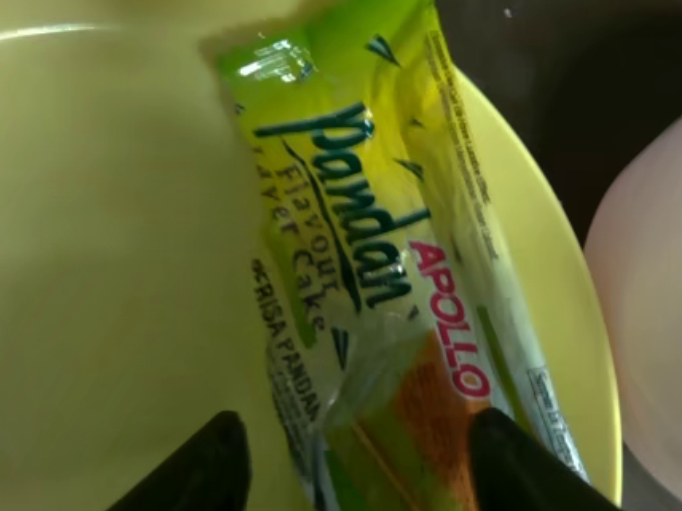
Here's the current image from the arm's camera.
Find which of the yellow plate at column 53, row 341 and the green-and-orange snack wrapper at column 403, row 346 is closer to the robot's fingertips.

the green-and-orange snack wrapper

